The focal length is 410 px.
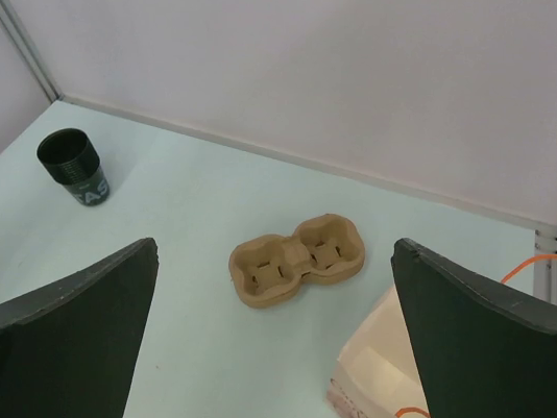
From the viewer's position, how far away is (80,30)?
0.82 m

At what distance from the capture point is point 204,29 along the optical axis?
0.70m

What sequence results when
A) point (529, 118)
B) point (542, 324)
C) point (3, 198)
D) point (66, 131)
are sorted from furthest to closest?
point (3, 198) > point (66, 131) > point (529, 118) > point (542, 324)

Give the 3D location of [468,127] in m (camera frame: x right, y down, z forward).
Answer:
(0.310, -0.133, 0.659)

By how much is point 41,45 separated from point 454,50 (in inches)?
34.16

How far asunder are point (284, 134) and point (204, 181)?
0.617 feet

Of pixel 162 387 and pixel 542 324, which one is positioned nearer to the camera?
pixel 542 324

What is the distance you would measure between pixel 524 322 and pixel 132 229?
76.7 cm

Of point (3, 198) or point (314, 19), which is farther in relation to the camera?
point (3, 198)

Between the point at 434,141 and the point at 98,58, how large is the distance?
711mm

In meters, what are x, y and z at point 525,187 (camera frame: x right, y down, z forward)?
(0.431, -0.038, 0.708)

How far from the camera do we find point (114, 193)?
0.82m

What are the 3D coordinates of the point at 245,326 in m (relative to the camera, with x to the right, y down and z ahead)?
(-0.053, 0.188, 0.656)

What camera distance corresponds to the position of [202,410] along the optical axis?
0.59 metres

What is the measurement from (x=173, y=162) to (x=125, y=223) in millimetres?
170

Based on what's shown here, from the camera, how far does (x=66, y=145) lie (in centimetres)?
74.5

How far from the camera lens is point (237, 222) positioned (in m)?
0.77

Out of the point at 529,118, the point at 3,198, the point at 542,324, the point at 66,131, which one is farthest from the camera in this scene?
the point at 3,198

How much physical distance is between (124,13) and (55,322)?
0.80m

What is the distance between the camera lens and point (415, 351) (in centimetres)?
12.7

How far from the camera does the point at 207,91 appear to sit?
82.0 centimetres

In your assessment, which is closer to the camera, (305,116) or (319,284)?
(319,284)

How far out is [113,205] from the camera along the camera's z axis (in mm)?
805
